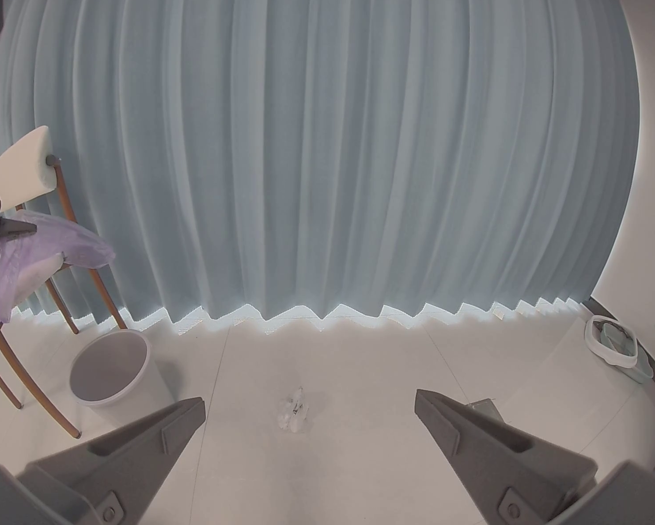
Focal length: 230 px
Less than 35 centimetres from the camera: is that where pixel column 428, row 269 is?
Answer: no
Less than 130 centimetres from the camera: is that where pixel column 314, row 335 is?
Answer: yes
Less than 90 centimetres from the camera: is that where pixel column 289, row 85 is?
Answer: yes
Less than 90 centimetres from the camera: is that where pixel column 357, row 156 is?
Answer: yes
